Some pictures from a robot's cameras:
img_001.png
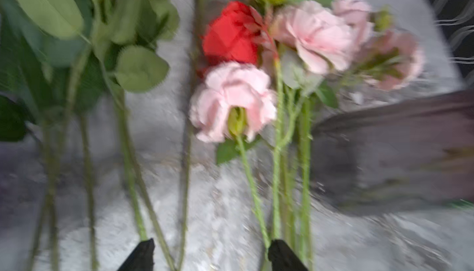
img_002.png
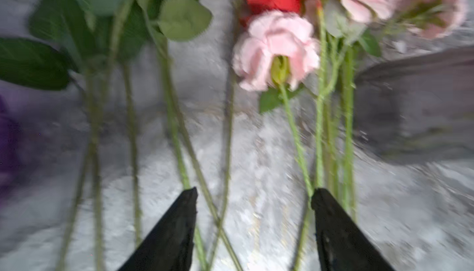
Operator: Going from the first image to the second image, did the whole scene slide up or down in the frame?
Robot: Up.
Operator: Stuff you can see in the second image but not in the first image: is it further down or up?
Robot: Down.
